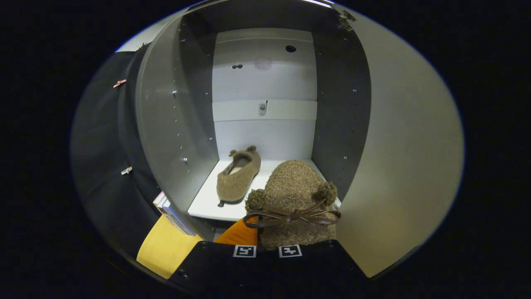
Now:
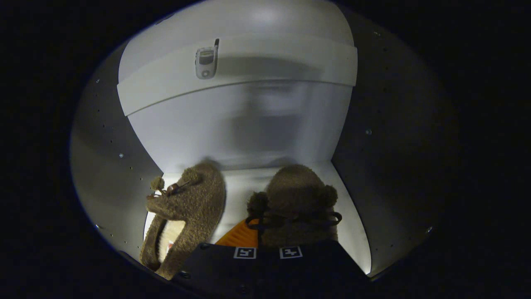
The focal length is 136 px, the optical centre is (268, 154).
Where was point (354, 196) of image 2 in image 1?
[319, 165]
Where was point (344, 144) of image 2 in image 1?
[314, 145]
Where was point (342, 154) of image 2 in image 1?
[314, 149]
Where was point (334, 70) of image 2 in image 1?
[307, 115]
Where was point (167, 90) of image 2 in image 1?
[247, 115]
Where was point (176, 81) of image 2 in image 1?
[252, 112]
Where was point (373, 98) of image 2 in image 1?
[320, 123]
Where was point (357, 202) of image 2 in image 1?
[321, 167]
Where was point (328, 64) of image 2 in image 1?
[305, 113]
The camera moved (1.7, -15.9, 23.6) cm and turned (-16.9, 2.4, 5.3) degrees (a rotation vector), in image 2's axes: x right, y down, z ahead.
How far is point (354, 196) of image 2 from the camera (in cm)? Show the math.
In image 1: (319, 165)
Lens distortion: too large to triangulate
Estimated depth: about 15.4 cm
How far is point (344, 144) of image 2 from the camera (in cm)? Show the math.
In image 1: (314, 145)
Lens distortion: too large to triangulate
Estimated depth: about 17.3 cm
